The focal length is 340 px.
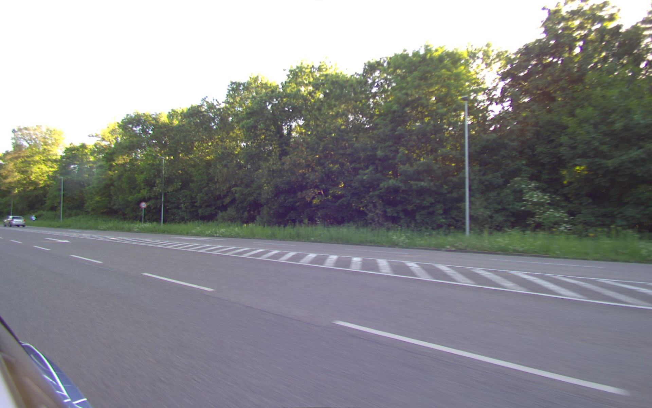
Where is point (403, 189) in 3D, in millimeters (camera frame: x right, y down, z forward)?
(5332, -850, 21838)

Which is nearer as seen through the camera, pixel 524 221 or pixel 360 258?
pixel 360 258

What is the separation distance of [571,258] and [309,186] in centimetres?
1794

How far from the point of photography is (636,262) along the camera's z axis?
12.2m

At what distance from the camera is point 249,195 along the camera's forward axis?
35.5 metres

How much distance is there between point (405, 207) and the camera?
23.3m

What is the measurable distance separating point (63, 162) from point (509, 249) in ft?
282

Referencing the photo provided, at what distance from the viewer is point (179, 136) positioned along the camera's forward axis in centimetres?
4216

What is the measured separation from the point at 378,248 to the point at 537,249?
7.21 metres

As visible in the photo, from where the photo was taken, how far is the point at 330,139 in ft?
93.7

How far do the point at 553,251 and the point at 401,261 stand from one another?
7.87m

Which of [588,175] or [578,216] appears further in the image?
[578,216]

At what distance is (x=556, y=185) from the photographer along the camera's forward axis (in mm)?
21610

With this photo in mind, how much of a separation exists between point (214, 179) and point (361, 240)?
82.1 ft

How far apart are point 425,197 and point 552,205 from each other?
308 inches

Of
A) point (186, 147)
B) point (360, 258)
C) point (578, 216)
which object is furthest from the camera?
point (186, 147)

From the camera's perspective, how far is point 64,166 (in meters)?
66.7

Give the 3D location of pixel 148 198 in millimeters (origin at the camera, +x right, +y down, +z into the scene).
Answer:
(-21446, -568, 42101)

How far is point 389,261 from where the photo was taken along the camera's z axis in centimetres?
1057

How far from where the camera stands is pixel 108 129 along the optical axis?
6372cm

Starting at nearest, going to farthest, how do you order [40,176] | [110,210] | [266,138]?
[266,138] → [110,210] → [40,176]

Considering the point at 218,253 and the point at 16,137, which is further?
the point at 16,137

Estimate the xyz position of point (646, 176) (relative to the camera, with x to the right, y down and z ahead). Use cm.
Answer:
(1570, -122, 1634)
